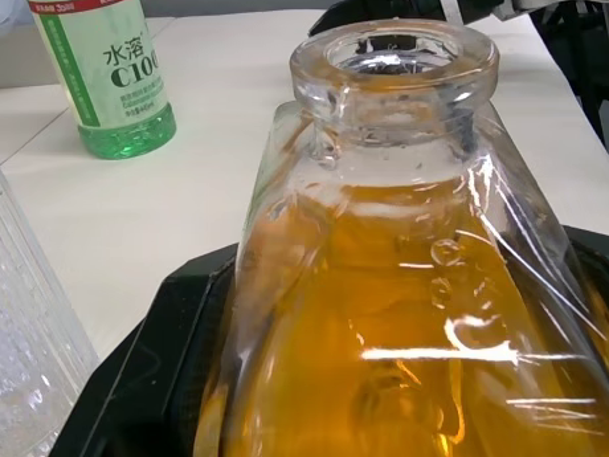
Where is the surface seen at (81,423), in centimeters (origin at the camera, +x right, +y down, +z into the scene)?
(-2.6, 2.3, 6.4)

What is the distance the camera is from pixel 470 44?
81 millimetres

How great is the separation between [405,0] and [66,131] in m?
0.267

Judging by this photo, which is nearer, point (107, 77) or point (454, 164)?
point (454, 164)

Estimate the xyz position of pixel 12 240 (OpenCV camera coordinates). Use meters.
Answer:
(-0.085, 0.003, 0.158)

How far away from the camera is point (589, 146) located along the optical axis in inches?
11.76

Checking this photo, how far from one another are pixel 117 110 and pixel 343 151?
291 mm

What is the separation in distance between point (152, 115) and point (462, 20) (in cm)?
22.0

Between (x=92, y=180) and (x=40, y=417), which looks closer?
(x=40, y=417)

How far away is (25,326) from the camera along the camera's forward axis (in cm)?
16.5

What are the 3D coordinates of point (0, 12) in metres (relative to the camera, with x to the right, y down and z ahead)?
(-0.249, -0.177, 0.434)

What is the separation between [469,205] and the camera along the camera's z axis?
0.076 meters

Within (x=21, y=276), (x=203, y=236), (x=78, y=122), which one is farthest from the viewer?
(x=78, y=122)

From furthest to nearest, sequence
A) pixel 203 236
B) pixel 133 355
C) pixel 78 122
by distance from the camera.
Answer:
pixel 78 122 → pixel 203 236 → pixel 133 355

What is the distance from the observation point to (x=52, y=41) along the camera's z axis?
315 millimetres

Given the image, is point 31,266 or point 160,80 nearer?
point 31,266

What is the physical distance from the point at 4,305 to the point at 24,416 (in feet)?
0.133

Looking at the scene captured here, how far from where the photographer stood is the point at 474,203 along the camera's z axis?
0.076 metres

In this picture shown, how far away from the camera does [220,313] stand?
0.239 feet

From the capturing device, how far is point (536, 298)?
6.7 cm

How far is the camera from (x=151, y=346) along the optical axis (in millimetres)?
68

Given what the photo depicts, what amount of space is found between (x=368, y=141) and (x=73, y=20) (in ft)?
0.945

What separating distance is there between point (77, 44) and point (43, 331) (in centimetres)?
20.4
